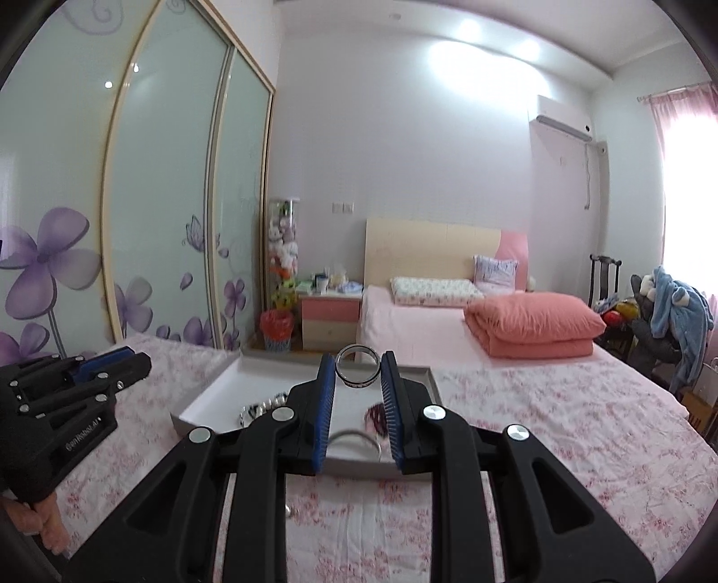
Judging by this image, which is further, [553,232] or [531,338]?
[553,232]

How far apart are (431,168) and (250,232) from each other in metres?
1.587

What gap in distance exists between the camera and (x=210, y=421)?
0.300m

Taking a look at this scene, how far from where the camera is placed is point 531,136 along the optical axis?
78.76 inches

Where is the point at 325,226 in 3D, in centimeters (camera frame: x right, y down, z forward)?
(-27.9, -54.7, 228.5)

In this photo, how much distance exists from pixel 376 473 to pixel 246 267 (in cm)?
201.6

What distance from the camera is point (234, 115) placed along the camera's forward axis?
1462mm

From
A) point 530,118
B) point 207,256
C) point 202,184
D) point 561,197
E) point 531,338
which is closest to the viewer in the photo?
point 531,338

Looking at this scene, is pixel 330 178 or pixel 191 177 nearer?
pixel 191 177

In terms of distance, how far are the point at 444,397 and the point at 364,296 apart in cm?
169.7

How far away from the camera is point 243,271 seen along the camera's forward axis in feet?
6.425

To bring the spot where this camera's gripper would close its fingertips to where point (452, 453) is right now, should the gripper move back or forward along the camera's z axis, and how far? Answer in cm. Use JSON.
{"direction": "back", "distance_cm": 7.3}

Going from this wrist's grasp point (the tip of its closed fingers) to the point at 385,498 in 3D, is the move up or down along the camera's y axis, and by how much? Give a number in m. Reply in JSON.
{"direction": "down", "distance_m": 0.167}

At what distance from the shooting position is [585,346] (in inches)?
41.35

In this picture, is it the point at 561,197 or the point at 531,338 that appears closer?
the point at 531,338

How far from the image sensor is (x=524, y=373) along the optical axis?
17.84 inches

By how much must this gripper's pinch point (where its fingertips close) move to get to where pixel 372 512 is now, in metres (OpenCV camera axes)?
(0.012, 0.171, 0.070)

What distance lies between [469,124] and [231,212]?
212.1cm

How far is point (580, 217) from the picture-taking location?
2155 mm

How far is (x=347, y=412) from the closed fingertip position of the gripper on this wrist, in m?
0.262

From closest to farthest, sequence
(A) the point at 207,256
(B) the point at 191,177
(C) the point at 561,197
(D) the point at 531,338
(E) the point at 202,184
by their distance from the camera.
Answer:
(D) the point at 531,338
(B) the point at 191,177
(E) the point at 202,184
(A) the point at 207,256
(C) the point at 561,197

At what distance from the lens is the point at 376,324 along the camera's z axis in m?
1.541

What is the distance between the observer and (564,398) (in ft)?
1.150

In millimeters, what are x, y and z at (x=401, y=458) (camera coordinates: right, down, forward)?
(11, 44, 63)

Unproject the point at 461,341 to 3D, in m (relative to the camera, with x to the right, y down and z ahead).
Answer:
(0.527, 0.253, 1.338)

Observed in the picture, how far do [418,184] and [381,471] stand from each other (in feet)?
7.480

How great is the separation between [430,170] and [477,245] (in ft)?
2.496
